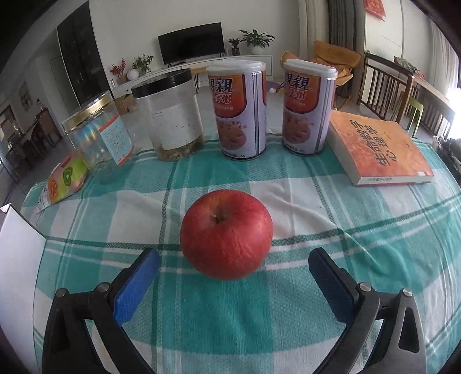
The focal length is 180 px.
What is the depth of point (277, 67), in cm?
187.6
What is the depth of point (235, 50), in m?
1.722
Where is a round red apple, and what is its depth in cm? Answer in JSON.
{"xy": [226, 229], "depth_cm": 10.4}
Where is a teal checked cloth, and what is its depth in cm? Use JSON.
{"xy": [271, 321], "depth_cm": 11.0}
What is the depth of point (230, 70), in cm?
13.9
